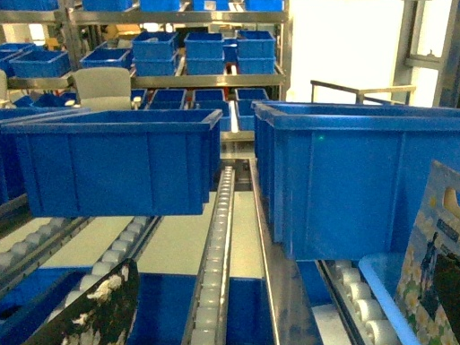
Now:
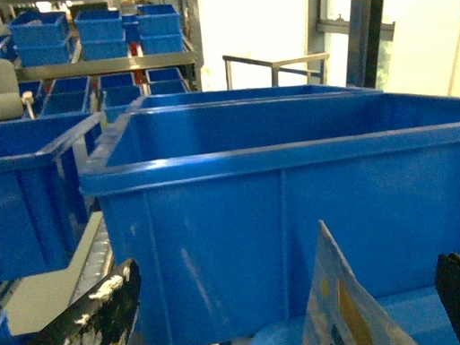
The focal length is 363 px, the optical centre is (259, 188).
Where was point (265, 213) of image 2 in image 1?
[387, 163]
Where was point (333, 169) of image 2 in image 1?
[439, 139]
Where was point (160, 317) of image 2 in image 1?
[301, 227]
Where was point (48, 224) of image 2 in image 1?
[196, 178]
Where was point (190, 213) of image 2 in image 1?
[337, 154]
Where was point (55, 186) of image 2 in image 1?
[204, 150]
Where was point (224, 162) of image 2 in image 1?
[368, 121]
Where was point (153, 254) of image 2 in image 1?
[308, 178]
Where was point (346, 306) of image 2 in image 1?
[452, 200]
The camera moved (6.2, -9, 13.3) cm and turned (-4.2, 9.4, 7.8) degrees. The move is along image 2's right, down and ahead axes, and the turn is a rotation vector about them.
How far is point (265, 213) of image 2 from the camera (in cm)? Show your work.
Match in image 1: (387, 163)
Lens distortion: small
Corrected for the turn = (387, 163) rotated by (4.2, -9.4, -7.8) degrees = (318, 125)
Parallax in y = 125 - 213 = -88 px
Pixels from centre = 125 - 188 = -63 px
Depth = (focal length · move down - pixels from centre · move ahead) / parallax = (363 · (-9) - (-63) · 13.3) / (-88) = (-3267 - (-837.9)) / (-88) = -2429.1 / (-88) = 27.6 cm
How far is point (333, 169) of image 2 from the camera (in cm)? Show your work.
Match in image 1: (439, 139)
Lens distortion: small
Corrected for the turn = (439, 139) rotated by (4.2, -9.4, -7.8) degrees = (362, 97)
Parallax in y = 97 - 169 = -72 px
Pixels from centre = 97 - 188 = -91 px
Depth = (focal length · move down - pixels from centre · move ahead) / parallax = (363 · (-9) - (-91) · 13.3) / (-72) = (-3267 - (-1210.3)) / (-72) = -2056.7 / (-72) = 28.6 cm
